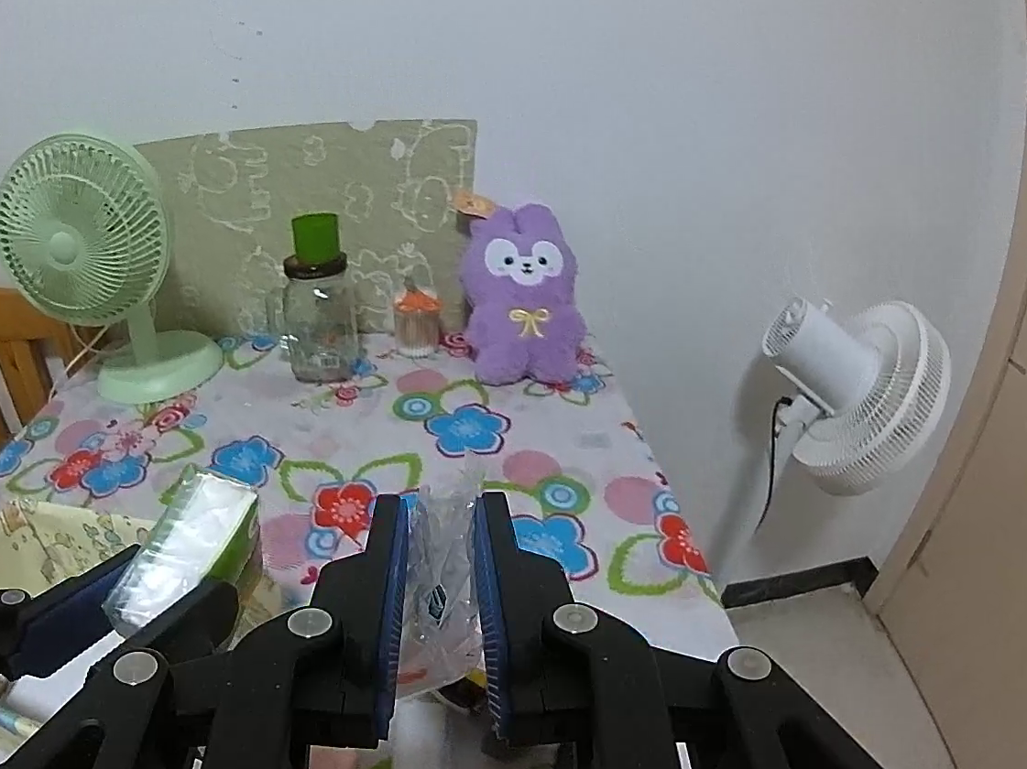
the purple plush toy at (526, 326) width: 121 mm.
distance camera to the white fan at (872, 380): 580 mm.
